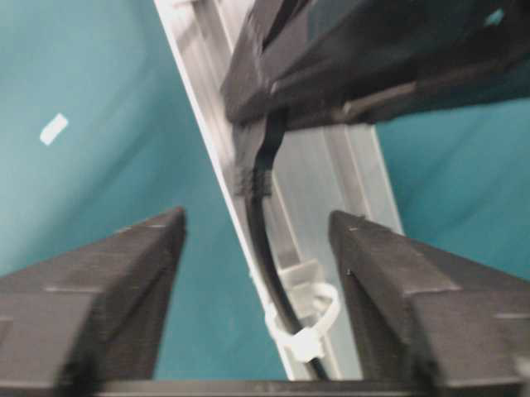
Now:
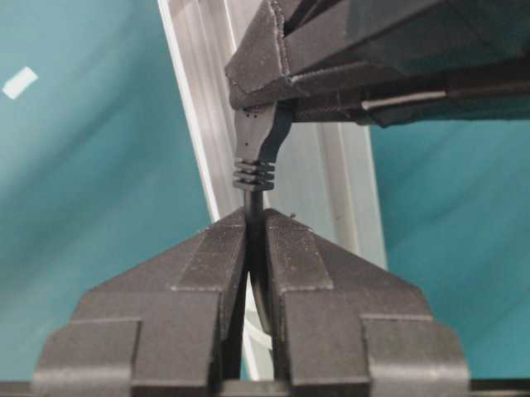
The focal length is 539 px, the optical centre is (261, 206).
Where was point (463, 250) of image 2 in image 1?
[491, 251]
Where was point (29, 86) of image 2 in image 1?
[61, 132]
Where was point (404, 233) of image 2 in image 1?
[429, 239]
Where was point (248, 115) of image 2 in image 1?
[243, 128]
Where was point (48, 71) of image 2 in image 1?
[78, 116]
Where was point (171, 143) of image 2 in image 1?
[194, 171]
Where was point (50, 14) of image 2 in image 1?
[76, 65]
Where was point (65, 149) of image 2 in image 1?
[98, 185]
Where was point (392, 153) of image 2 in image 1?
[407, 161]
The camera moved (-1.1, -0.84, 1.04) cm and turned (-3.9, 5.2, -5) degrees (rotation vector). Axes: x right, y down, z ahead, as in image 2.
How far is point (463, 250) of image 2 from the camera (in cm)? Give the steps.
Same point in image 1: (491, 251)
Lens distortion: small
With the camera's turn undone = (491, 251) rotated by (3.9, -5.2, 5) degrees = (431, 230)
Disparity in x = 431 - 463 = -32 px
Pixels from centre = 431 - 261 = 170 px
Depth = (focal length · move right - pixels from centre · move ahead) / disparity = (539 · (-1.1) - 170 · 1.04) / (-32) = (-592.9 - 176.8) / (-32) = -769.7 / (-32) = 24.1 cm
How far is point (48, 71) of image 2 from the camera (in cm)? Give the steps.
Same point in image 1: (78, 116)
Lens distortion: small
With the camera's turn undone = (78, 116) rotated by (3.9, -5.2, 5) degrees = (29, 55)
Disparity in x = 29 - 48 = -19 px
Pixels from centre = 29 - 261 = -232 px
Depth = (focal length · move right - pixels from centre · move ahead) / disparity = (539 · (-1.1) - (-232) · 1.04) / (-19) = (-592.9 - (-241.28)) / (-19) = -351.62 / (-19) = 18.5 cm
